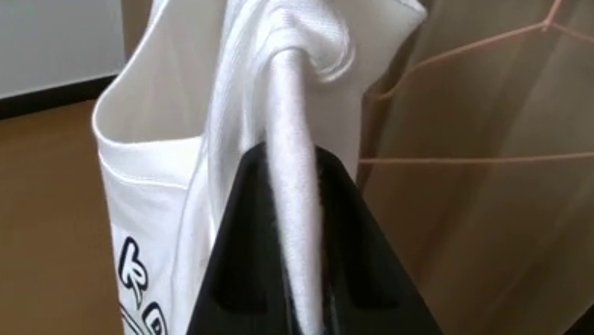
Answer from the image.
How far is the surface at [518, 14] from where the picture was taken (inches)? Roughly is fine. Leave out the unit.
25
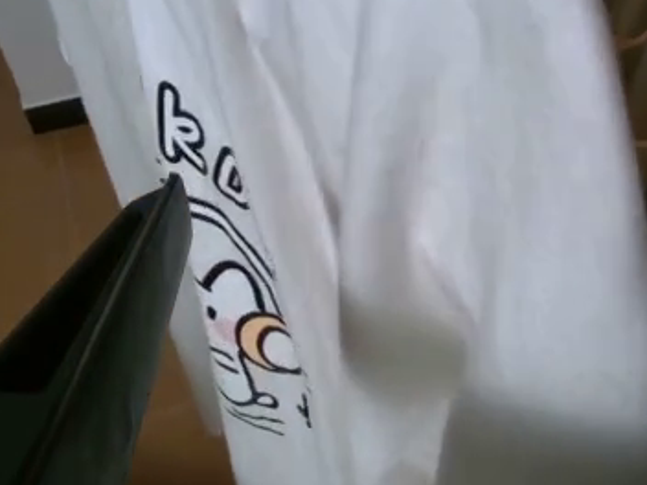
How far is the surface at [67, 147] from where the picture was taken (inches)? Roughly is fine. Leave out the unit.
71
